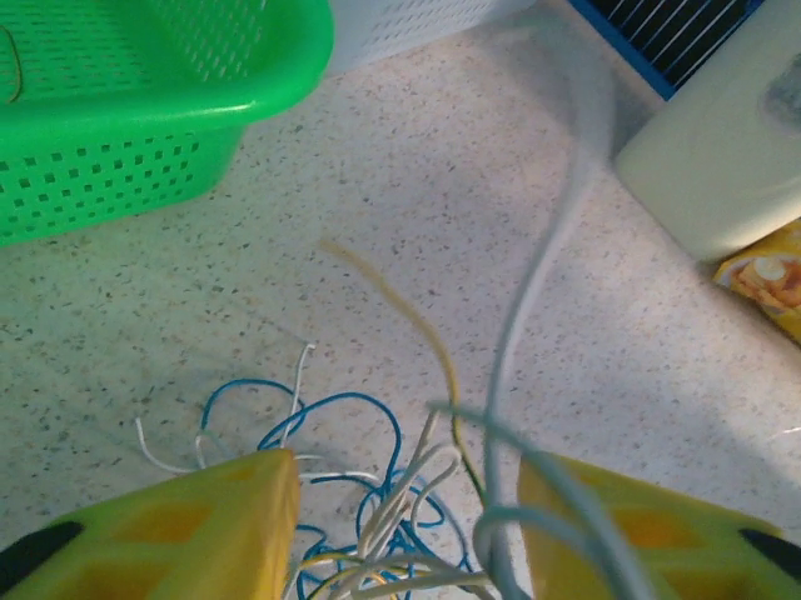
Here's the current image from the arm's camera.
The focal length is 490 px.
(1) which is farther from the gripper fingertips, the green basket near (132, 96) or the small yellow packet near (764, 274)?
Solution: The small yellow packet
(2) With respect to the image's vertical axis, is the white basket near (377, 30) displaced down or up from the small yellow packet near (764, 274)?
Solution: Up
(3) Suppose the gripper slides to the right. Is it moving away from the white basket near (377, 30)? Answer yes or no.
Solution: Yes
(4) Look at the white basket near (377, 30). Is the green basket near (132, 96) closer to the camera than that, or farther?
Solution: Closer
